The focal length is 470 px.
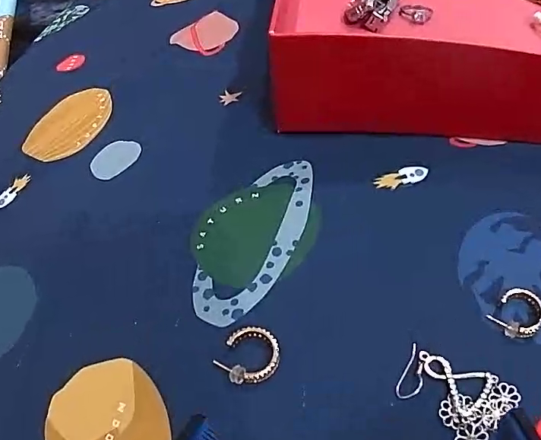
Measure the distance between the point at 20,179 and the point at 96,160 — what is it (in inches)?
1.72

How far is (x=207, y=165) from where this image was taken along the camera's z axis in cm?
19.6

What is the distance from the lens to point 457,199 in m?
0.17

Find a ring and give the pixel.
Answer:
(417, 14)

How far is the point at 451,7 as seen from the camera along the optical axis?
27.2 cm

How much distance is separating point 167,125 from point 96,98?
2.25 inches

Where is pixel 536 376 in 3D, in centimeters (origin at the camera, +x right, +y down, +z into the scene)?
(8.5, 4.9, 12.7)

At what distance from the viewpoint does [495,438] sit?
0.386 ft

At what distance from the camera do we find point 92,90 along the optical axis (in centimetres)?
24.4

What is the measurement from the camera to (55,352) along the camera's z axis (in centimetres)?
15.1

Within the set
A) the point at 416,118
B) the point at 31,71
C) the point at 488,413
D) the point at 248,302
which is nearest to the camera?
the point at 488,413

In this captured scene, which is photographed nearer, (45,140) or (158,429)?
(158,429)

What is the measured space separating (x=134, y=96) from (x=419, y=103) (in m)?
0.14

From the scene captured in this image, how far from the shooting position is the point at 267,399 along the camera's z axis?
0.13 metres

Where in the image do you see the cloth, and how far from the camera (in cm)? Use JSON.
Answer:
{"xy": [355, 254], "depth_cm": 16.2}

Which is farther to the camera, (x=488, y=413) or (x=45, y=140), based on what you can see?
(x=45, y=140)

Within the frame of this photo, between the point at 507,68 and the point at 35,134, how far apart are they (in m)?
0.23

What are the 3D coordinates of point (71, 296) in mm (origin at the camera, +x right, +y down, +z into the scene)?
(-76, 26, 164)

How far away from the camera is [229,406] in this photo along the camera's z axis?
134 mm

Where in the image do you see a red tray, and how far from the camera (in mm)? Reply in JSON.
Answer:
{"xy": [507, 102], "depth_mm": 171}
